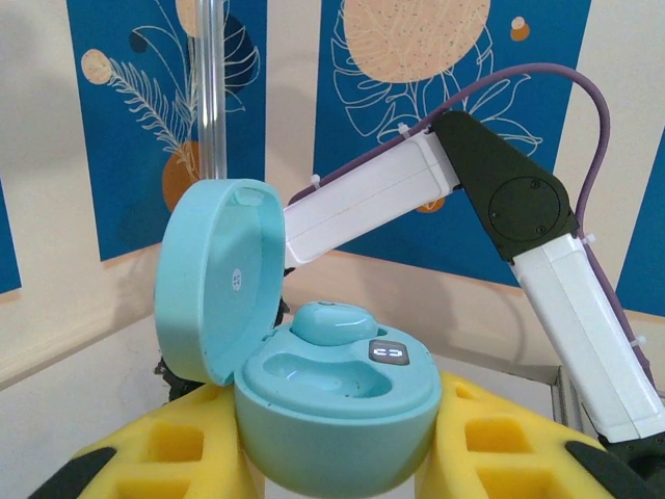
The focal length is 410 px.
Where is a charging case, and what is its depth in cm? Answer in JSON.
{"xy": [333, 400], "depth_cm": 6.2}
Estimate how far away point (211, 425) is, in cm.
6.6
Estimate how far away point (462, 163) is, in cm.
31.2
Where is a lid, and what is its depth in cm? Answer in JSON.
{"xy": [218, 281], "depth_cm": 8.0}
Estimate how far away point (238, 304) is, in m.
0.090
